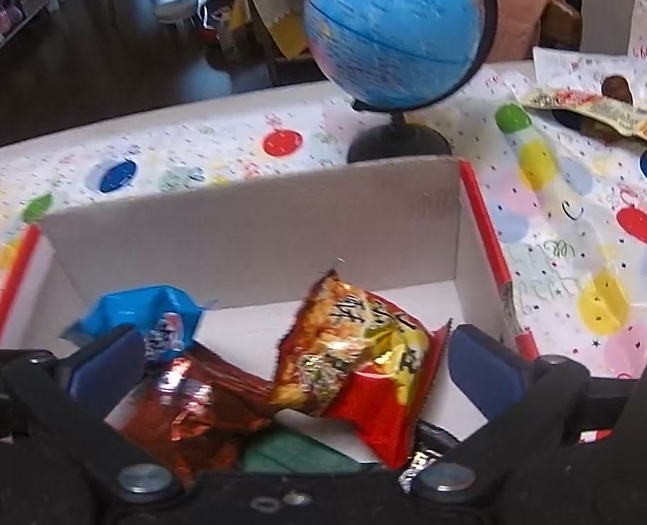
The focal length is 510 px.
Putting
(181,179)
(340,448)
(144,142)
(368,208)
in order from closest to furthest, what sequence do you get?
(340,448)
(368,208)
(181,179)
(144,142)

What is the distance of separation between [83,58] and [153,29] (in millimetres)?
486

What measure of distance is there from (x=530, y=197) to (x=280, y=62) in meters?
1.812

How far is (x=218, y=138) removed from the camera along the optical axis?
1.752 feet

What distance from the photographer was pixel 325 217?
31.8cm

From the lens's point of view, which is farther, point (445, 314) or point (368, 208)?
point (445, 314)

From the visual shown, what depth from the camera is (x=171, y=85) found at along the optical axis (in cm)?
225.3

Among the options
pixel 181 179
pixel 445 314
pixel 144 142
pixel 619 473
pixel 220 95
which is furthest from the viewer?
pixel 220 95

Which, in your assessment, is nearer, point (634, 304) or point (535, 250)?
point (634, 304)

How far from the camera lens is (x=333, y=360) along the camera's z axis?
0.263 m

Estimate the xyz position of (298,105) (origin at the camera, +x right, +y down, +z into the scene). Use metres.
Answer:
(-0.027, -0.175, 0.557)

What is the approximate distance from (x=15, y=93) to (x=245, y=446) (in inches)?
121.65

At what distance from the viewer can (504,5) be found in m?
0.693

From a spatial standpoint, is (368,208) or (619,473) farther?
(368,208)

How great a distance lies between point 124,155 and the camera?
21.20 inches

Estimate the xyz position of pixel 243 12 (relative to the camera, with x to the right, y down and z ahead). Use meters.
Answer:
(-0.323, -1.019, 1.909)

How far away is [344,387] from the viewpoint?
26.6 centimetres

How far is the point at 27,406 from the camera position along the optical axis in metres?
0.070

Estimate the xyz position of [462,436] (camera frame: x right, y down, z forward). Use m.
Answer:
(0.084, 0.106, 0.289)

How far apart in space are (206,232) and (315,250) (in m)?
0.072

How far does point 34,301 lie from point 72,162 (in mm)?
319

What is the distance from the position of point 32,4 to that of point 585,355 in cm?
457.7

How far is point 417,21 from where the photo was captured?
0.311 meters
